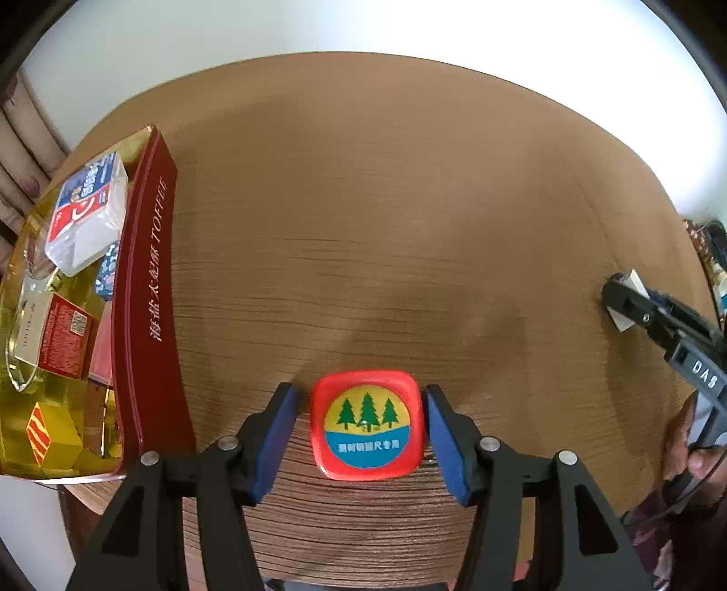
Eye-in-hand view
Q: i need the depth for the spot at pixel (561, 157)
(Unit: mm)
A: I'd estimate 273 millimeters.
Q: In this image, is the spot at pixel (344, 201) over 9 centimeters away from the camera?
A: yep
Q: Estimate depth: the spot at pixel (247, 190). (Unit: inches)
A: Estimated at 8 inches.
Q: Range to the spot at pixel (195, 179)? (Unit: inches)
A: Looks like 8 inches.
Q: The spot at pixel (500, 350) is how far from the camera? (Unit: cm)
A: Looks like 17 centimeters.
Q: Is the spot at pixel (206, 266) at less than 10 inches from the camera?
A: yep
